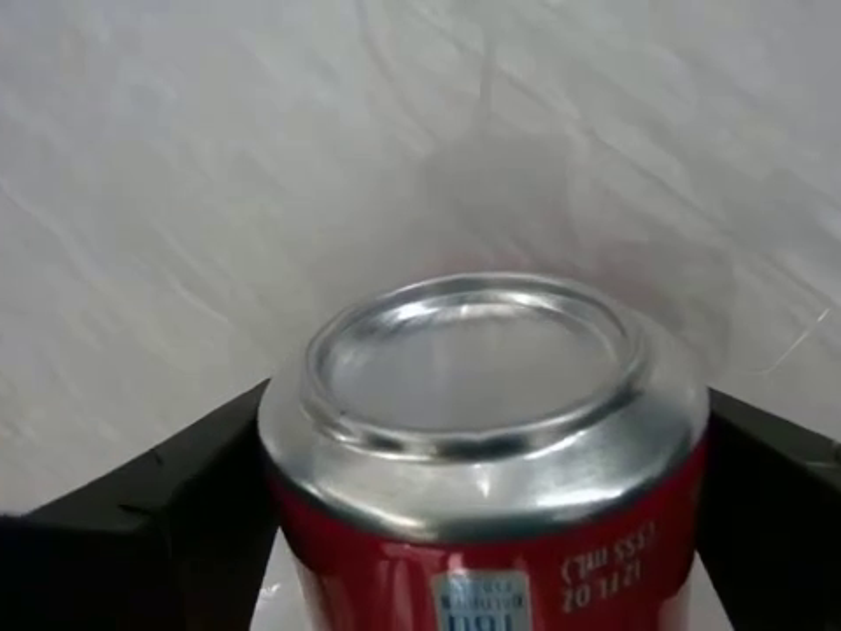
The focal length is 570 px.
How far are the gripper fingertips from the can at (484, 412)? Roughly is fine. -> Approximately 3 cm.
